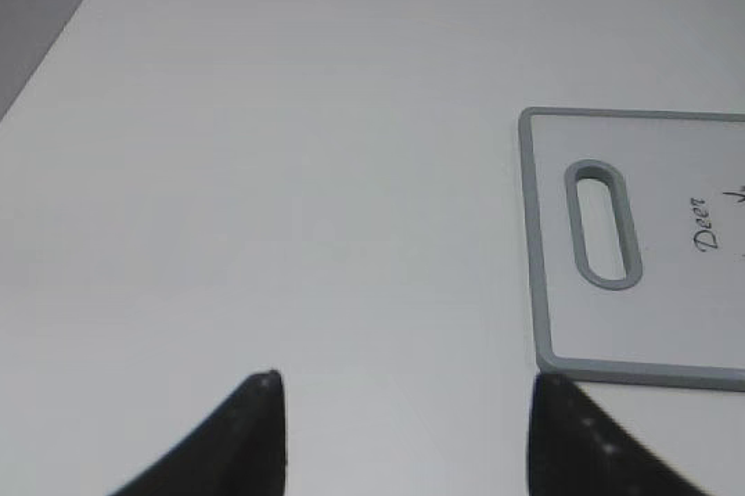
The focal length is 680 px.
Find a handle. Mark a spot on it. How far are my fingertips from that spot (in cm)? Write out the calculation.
Where the fingertips would meet: pixel (406, 425), depth ≈ 12.0 cm
Handle: pixel (589, 169), depth ≈ 47.5 cm
Forward = object depth − fingertip depth = 47.5 − 12.0 = 35.5 cm
Right of the fingertips ≈ 13.4 cm
Down from the fingertips ≈ -8.3 cm
Total distance = √(forward² + right² + down²) = √(35.5² + 13.4² + (-8.3)²) = 38.8 cm
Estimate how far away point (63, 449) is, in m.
0.352
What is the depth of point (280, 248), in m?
0.437
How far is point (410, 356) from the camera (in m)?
0.386
